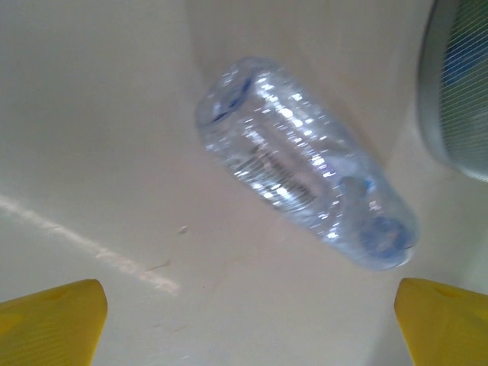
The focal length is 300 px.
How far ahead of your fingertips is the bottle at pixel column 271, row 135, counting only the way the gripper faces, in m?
approximately 0.046 metres

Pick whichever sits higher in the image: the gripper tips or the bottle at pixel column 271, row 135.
the bottle at pixel column 271, row 135

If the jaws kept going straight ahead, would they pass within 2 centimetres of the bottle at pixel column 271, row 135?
nope

